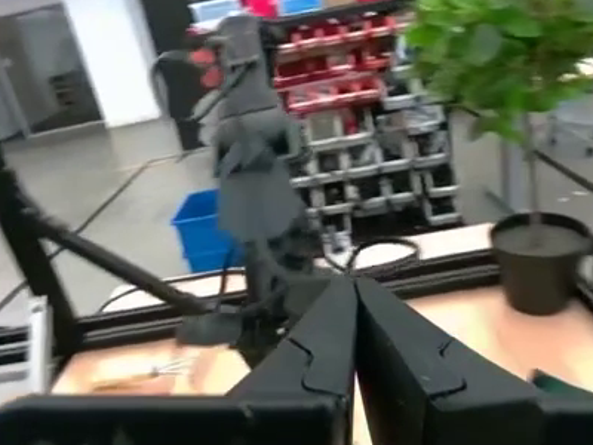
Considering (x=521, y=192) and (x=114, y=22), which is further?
(x=114, y=22)

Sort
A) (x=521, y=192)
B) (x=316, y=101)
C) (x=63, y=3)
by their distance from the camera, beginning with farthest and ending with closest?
(x=63, y=3) > (x=521, y=192) > (x=316, y=101)

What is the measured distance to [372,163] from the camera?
2.286 m

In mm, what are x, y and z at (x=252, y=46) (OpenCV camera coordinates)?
(-47, -190, 513)

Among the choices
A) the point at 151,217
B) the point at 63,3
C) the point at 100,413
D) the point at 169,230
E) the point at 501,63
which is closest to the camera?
the point at 100,413

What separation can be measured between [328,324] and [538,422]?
0.153ft

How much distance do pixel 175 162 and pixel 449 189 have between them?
3247mm

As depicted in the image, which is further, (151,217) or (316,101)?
(151,217)

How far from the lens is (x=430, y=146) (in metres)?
2.257

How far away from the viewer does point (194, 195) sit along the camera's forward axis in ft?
8.689

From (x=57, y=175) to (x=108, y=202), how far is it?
1388mm

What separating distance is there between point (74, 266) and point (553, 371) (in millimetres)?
3025

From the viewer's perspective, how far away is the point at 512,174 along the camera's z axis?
2.572m

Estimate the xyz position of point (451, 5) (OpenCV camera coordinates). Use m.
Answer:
(0.146, -0.204, 0.441)

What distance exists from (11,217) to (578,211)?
8.564 ft

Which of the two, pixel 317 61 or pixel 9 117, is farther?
pixel 9 117

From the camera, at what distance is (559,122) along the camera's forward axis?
11.238 feet

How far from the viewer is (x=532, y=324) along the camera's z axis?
0.592 metres

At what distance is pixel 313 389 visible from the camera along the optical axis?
5.9cm

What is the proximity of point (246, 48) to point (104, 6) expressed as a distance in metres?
5.433

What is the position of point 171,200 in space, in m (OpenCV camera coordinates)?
(-0.995, -0.172, 3.814)

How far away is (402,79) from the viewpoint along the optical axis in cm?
214.7

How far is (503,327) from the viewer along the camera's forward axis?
0.598 m
